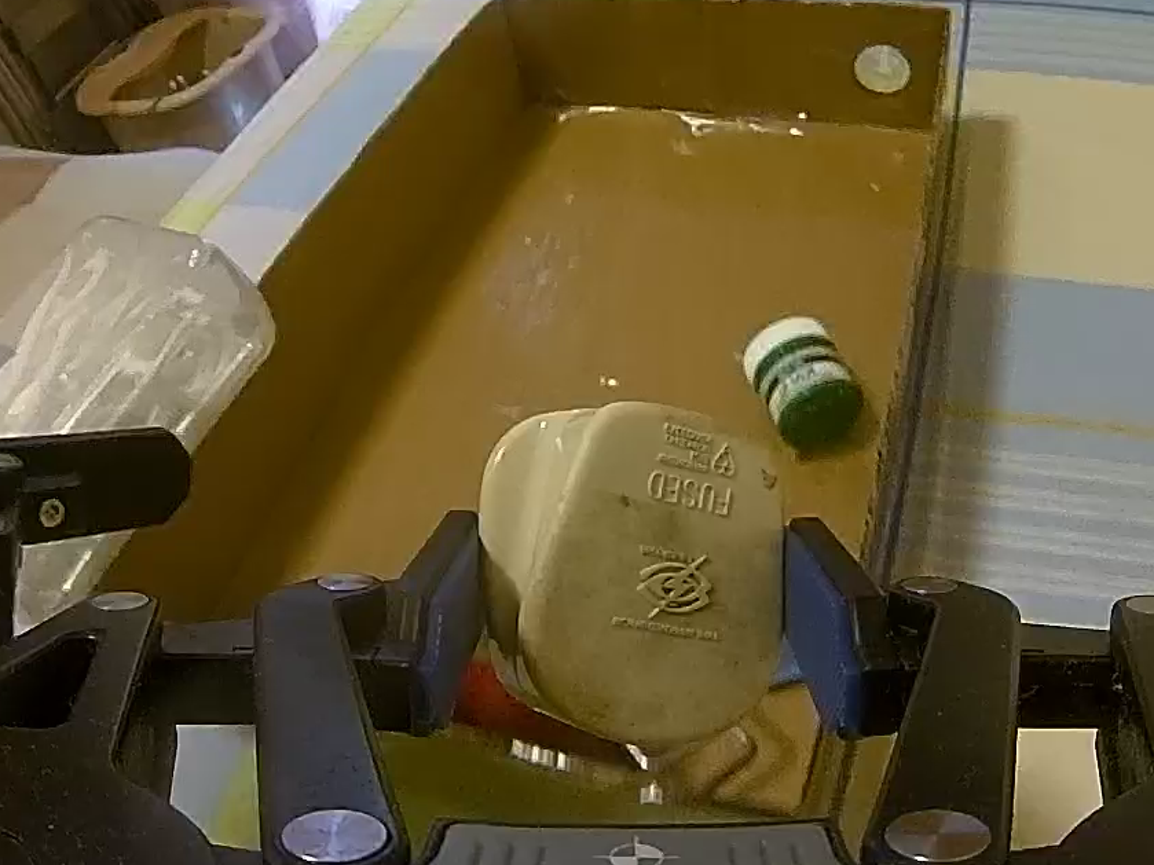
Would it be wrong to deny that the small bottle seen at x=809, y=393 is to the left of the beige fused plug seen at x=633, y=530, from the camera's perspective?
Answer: No.
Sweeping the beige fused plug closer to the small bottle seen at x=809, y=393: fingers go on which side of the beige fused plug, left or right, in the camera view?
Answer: Left.
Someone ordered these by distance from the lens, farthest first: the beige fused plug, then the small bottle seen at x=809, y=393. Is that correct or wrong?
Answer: Wrong.
